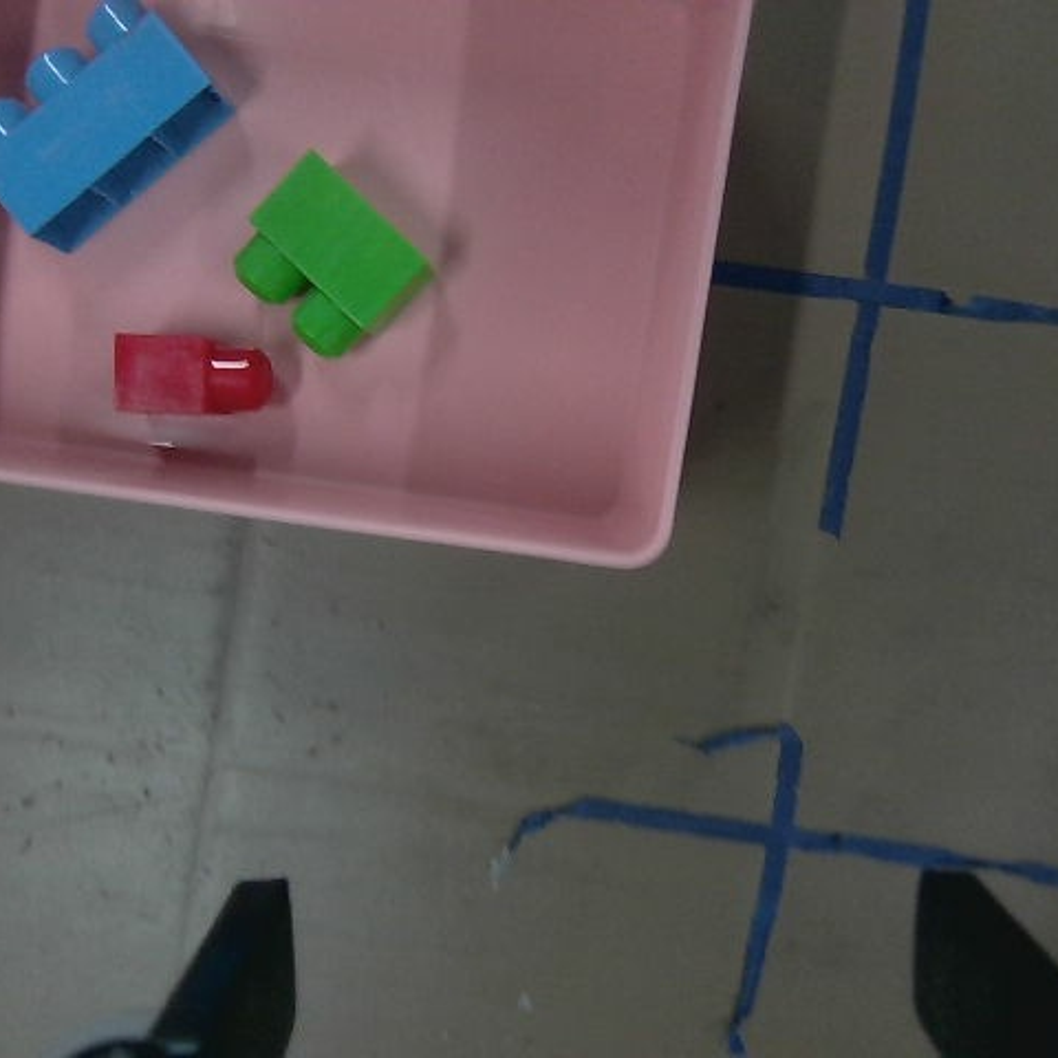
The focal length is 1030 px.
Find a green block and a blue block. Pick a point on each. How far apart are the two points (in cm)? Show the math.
Green block: pixel (325, 241), depth ≈ 40.0 cm
Blue block: pixel (117, 115), depth ≈ 39.9 cm
Difference across the image ≈ 9.5 cm
Depth difference = 40.0 - 39.9 = 0.1 cm
Distance = √(difference across the image² + depth difference²) = √(9.5² + 0.1²) = 9.5 cm
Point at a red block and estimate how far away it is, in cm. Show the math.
Pixel: (168, 373)
Edge pixels: (114, 372), (273, 377)
Apparent size = √((273 - 114)² + (377 - 372)²) = 159 px
Actual size ≈ 6.1 cm
Distance = focal length · actual size / apparent size = 1030 · 6.1 / 159 = 39.5 cm
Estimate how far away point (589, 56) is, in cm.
43.0
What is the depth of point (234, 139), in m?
0.434
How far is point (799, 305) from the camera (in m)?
0.437
